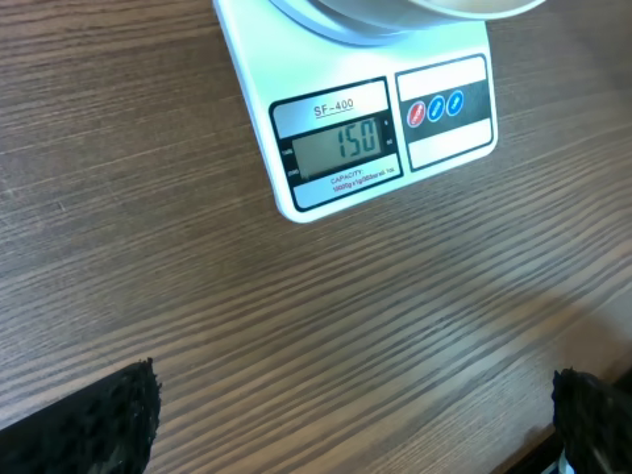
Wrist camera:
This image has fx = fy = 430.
lateral gap from the jaws to the scale at x=373, y=112: 0.3 cm to the right
jaw tips to the scale at x=373, y=112 forward along the gripper's axis: 16.0 cm
the scale at x=373, y=112 vertical misalignment, end effector frame: 3.3 cm up
